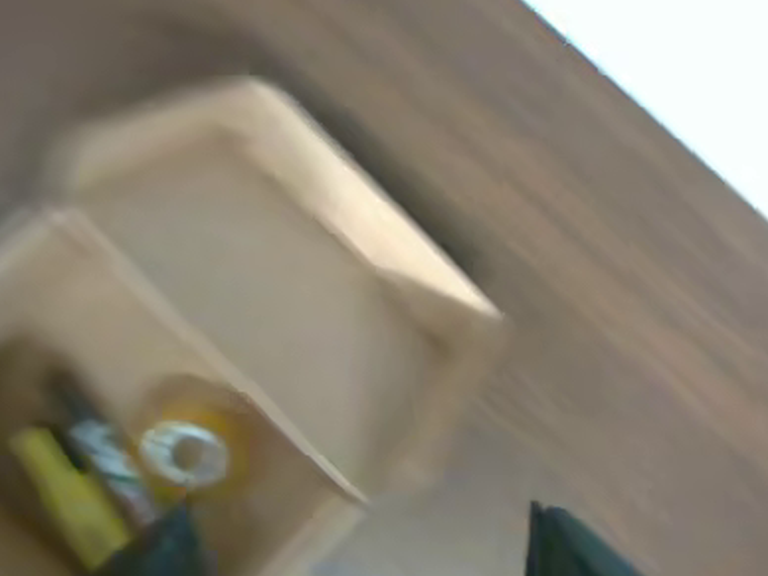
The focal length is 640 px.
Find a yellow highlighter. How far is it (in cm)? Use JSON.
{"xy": [80, 505], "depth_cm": 35.6}
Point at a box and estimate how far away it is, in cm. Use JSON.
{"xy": [214, 262], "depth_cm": 31.7}
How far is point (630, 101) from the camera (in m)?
0.45
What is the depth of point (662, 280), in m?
0.44
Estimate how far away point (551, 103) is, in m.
0.44
